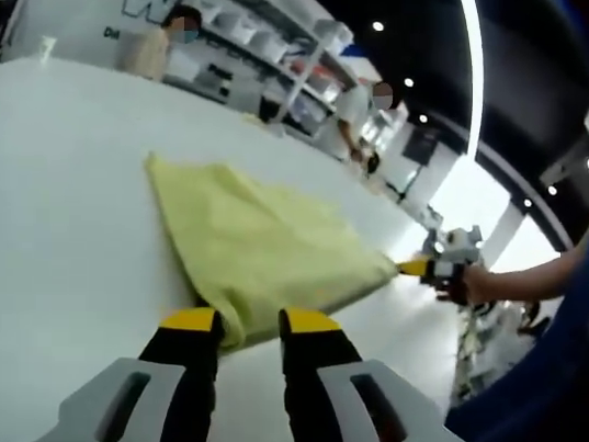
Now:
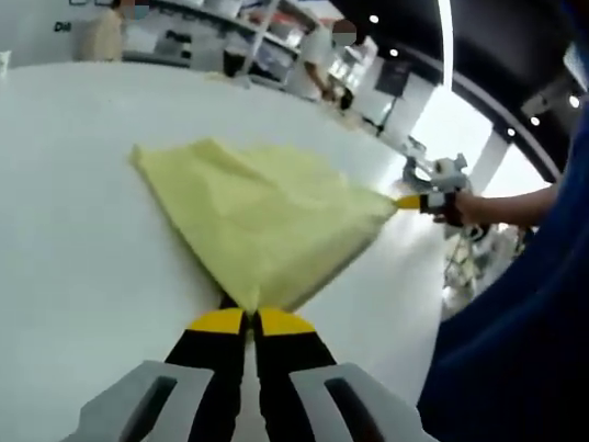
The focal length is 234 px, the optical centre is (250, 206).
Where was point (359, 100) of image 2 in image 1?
[385, 164]
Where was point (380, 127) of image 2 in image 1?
[401, 195]
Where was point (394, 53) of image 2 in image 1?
[423, 119]
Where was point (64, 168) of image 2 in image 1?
[69, 177]
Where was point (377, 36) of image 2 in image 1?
[410, 100]
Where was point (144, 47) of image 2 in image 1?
[184, 74]
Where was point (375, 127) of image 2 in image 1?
[397, 194]
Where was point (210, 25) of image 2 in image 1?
[252, 67]
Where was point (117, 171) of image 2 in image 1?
[127, 198]
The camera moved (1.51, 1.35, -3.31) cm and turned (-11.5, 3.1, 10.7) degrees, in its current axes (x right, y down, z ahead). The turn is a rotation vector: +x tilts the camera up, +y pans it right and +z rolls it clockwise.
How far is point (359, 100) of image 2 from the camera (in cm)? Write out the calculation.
Match in image 1: (385, 164)
Lens distortion: too large to triangulate
Depth by eye ≈ 459.7 cm
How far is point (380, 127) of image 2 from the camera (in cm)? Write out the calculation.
Match in image 1: (401, 195)
Lens distortion: too large to triangulate
Depth by eye ≈ 193.1 cm
